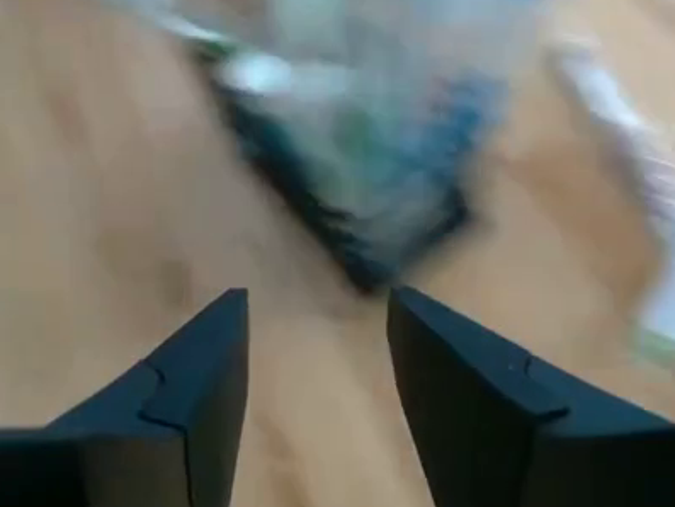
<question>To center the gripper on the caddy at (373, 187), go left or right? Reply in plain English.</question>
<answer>Compared with the jaws, the caddy at (373, 187) is off to the right.</answer>
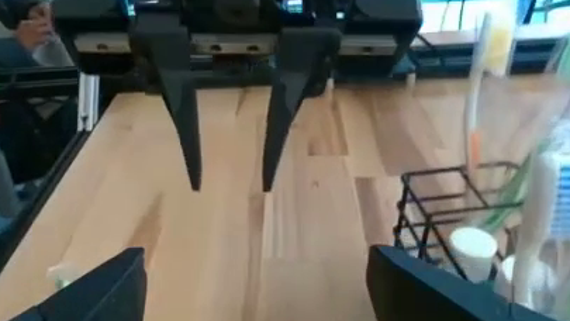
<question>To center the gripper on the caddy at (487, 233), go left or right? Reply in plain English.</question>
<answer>Compared with the jaws, the caddy at (487, 233) is off to the right.</answer>
